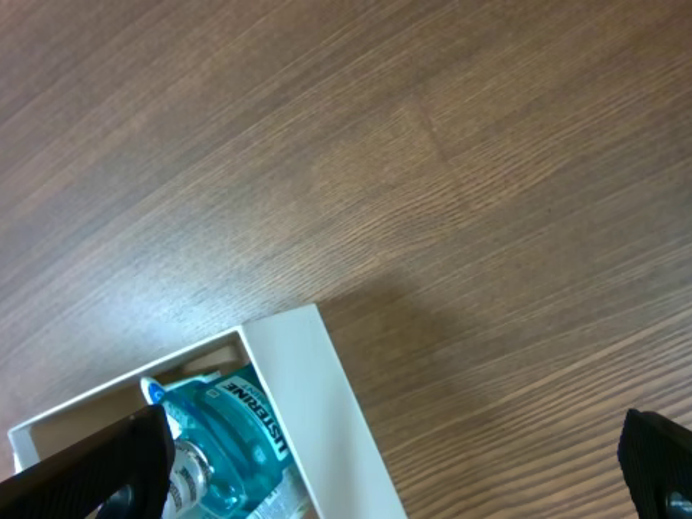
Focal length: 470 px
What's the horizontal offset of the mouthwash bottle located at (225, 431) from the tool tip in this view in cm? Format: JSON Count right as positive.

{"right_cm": -9.4}

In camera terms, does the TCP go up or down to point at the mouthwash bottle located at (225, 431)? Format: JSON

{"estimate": "down"}

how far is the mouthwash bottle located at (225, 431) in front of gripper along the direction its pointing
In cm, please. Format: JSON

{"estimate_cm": 10.7}

